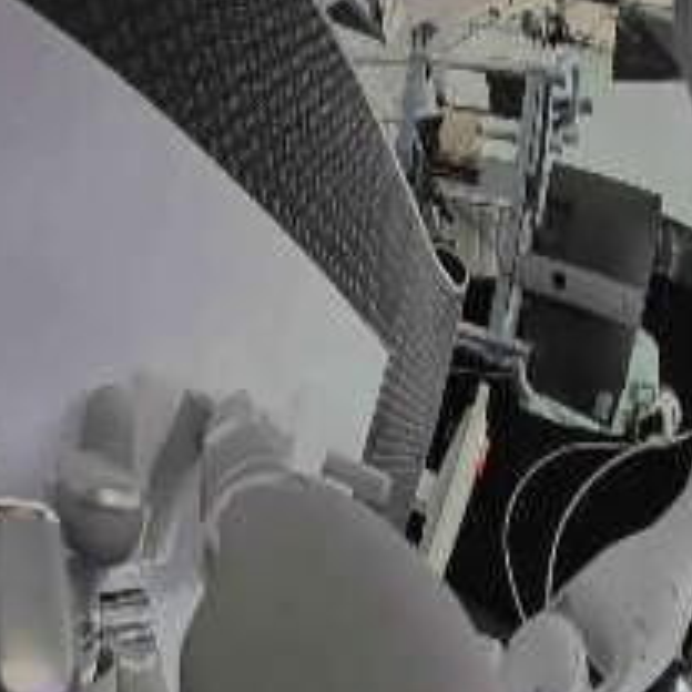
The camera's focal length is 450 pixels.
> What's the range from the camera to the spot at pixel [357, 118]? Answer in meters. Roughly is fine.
About 0.28 m.
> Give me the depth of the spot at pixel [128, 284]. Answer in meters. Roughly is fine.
Depth: 0.13 m.
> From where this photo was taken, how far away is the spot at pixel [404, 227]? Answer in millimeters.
The spot at pixel [404, 227] sits about 396 mm away.
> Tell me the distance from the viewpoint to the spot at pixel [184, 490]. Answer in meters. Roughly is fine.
I'd say 0.15 m.
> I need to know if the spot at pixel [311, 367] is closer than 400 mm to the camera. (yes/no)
Yes
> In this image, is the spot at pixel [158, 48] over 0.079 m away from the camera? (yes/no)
Yes
